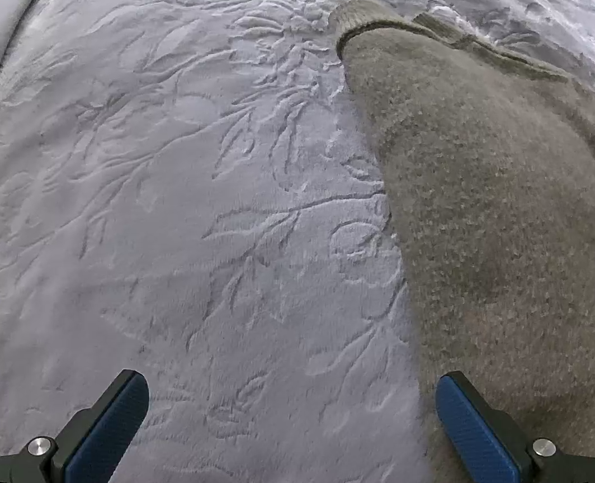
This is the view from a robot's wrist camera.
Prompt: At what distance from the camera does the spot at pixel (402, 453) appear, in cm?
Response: 11.5cm

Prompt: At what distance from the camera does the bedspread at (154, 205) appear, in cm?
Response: 14.3cm

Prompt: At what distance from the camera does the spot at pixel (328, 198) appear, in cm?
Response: 14.8cm

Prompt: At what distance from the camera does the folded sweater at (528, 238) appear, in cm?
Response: 11.2cm

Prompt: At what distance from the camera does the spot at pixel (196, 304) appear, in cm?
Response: 13.1cm

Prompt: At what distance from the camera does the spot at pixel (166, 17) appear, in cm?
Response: 17.8cm

